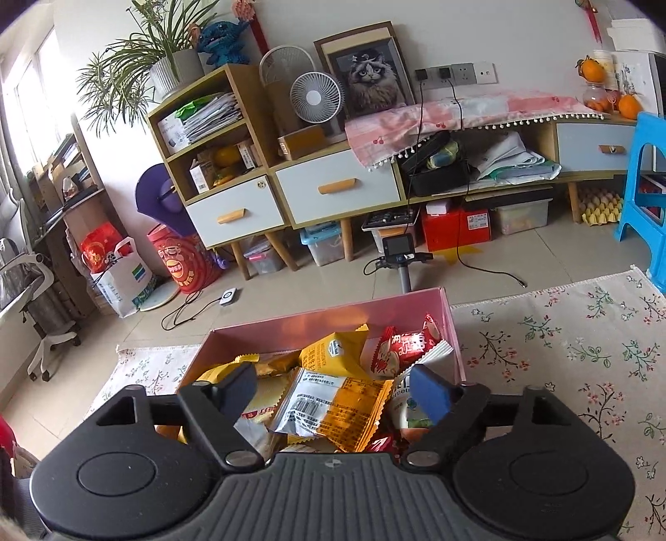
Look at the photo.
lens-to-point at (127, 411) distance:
0.07 m
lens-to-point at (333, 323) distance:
0.29 m
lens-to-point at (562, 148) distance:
0.68 m
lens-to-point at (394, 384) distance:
0.18 m
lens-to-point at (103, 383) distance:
1.02 m
